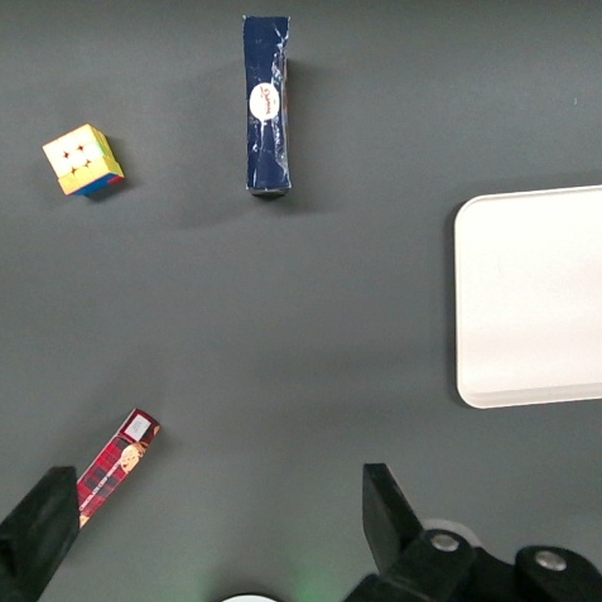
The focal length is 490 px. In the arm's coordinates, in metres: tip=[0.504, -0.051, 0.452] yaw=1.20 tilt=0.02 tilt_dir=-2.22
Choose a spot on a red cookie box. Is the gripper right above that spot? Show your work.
Red cookie box: pixel (116, 466)
Going straight down, the gripper lands at: (246, 294)
Gap right in the picture ≈ -0.150 m
Gap up in the picture ≈ -0.186 m
Picture right, in the arm's axes = (cos(yaw), sin(yaw)) = (cos(1.20), sin(1.20)) = (0.362, 0.932)
Picture up, in the arm's axes = (-sin(yaw), cos(yaw)) = (-0.932, 0.362)
Move = gap right * picture right + gap up * picture up = -0.150 * (0.362, 0.932) + (-0.186) * (-0.932, 0.362) = (0.119, -0.207) m
Goal = tip + move = (0.504, -0.051) + (0.119, -0.207) = (0.623, -0.258) m
Length of the move = sqrt(0.119^2 + (-0.207)^2) = 0.239 m
Lined up (within 0.02 m)? 0.239 >= 0.02, so no
